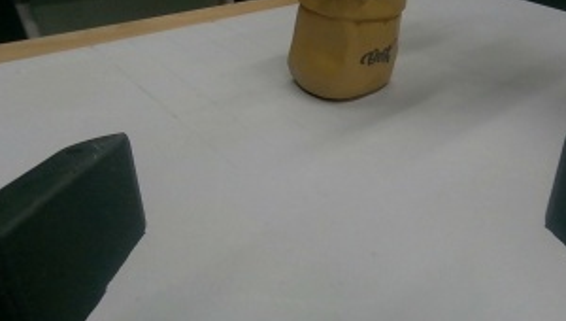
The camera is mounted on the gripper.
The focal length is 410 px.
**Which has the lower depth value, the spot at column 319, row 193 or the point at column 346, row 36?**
The spot at column 319, row 193

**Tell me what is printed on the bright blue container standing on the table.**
The container is yellowish-brown, not blue; it has dark lettering.

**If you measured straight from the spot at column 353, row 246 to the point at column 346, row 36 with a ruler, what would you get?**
5.9 in

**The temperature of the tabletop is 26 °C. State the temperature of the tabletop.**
26 °C

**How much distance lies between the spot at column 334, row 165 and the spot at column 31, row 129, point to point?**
7.4 in

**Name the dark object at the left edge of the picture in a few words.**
A dark gripper finger

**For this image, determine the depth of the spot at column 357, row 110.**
11.6 in

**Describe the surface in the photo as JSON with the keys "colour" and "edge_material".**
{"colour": "white or light grey", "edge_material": "wood-like"}

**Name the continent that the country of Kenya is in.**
Africa

